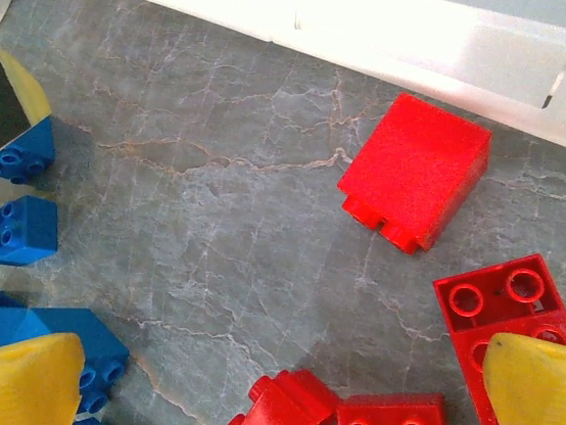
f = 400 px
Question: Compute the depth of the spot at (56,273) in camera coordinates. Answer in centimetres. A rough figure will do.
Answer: 22 centimetres

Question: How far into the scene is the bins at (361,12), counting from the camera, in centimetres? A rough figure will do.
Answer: 13 centimetres

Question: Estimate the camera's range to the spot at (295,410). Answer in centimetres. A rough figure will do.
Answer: 12 centimetres

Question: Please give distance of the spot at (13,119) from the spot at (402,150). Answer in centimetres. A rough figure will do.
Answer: 16 centimetres

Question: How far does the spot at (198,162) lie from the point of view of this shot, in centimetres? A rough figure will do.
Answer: 20 centimetres

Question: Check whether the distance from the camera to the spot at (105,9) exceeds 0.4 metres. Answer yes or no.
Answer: no

